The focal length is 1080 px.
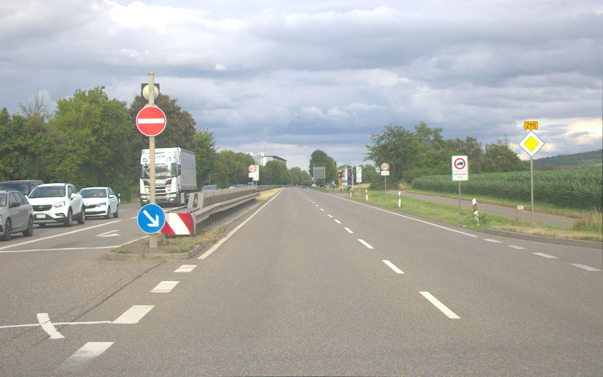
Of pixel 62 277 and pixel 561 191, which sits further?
pixel 561 191

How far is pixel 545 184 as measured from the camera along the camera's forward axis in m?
65.7

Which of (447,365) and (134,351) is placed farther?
(134,351)

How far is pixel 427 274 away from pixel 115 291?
5766mm

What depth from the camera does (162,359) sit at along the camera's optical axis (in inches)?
374

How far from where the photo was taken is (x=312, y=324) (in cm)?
1176

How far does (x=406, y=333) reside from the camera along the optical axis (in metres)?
11.1

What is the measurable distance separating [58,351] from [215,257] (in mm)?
11403

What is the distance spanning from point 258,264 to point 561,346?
32.7 feet

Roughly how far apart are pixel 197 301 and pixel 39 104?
59195mm

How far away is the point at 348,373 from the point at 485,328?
3265 millimetres

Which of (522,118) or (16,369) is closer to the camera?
(16,369)

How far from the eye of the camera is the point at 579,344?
412 inches

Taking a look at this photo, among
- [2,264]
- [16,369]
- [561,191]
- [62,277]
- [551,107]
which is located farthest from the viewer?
[561,191]

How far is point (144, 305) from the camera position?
13323 millimetres

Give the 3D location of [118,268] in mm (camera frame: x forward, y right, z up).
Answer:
(18657, -3130, -1448)

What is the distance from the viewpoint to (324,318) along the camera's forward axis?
40.2 ft

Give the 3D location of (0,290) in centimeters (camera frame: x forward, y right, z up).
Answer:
(1543, -429, -151)

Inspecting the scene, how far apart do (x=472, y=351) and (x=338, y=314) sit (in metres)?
2.96

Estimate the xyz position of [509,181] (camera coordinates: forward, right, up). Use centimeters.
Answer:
(7688, 1501, 23)

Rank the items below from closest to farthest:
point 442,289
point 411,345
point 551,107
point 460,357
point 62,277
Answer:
point 460,357
point 411,345
point 442,289
point 62,277
point 551,107

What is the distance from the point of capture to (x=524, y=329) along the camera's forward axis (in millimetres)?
11513

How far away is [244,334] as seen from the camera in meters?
11.0
